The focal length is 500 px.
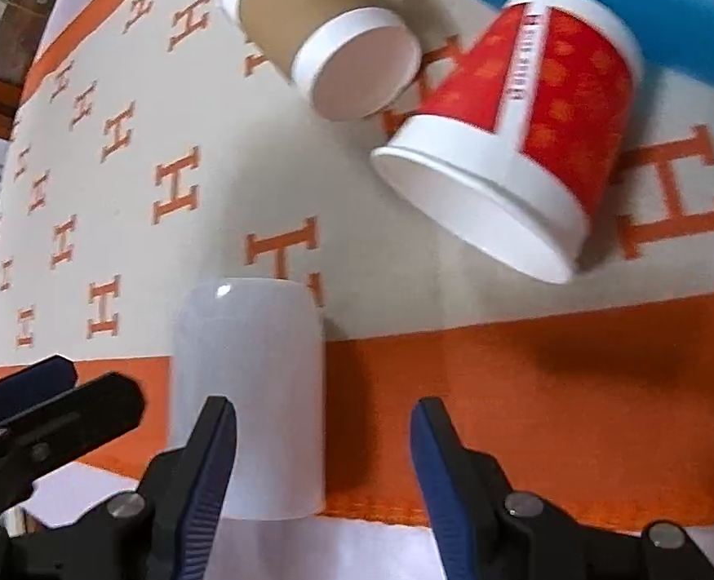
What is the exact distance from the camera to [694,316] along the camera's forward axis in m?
0.14

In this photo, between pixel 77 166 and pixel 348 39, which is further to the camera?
pixel 77 166

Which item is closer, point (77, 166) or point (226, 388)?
point (226, 388)

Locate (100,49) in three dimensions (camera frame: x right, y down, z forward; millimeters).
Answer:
(-265, -253, 429)

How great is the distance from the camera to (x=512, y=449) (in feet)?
0.54

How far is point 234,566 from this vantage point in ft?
0.74

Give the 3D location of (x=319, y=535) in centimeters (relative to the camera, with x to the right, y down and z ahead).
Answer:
(-1.5, 10.9, 20.3)

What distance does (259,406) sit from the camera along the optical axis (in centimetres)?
17.5

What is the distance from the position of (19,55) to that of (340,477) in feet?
4.51

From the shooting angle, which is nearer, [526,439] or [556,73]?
[556,73]

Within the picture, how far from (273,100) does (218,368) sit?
0.16 meters

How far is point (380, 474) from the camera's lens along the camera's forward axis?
7.54 inches

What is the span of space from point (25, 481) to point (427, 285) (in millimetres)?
155

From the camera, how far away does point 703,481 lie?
126 mm

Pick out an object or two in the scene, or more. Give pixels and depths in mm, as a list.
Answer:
- red cup [525, 100]: 118 mm

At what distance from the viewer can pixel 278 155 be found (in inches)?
9.88

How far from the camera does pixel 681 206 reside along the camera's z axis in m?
0.14

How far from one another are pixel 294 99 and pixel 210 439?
0.667ft
